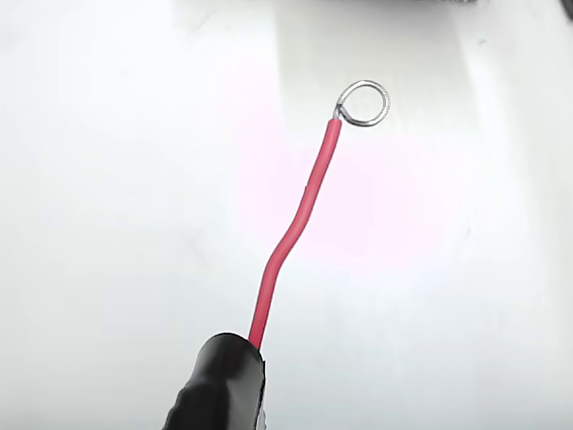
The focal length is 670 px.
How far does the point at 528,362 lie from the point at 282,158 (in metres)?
0.130

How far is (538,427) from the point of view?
224 millimetres

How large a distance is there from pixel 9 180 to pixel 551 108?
25.2 centimetres

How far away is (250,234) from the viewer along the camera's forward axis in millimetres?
259

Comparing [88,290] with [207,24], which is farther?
[207,24]

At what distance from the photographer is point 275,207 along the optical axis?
0.869 ft

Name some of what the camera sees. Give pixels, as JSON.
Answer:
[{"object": "ring terminal", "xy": [363, 103]}, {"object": "red wire", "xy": [298, 217]}]

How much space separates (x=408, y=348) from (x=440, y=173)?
0.256 ft

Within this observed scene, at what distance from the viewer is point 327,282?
9.88 inches

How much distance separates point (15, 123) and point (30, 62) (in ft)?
0.125

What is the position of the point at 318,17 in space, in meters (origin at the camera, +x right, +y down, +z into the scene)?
(0.015, -0.096, 0.313)

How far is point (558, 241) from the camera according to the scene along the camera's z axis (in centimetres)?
26.0

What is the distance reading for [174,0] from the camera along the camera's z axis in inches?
12.52

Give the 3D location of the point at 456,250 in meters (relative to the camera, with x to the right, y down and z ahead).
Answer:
(0.067, 0.014, 0.258)

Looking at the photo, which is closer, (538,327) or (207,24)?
(538,327)

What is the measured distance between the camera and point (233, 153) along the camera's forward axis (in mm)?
276

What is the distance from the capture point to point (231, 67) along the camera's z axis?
0.975 feet
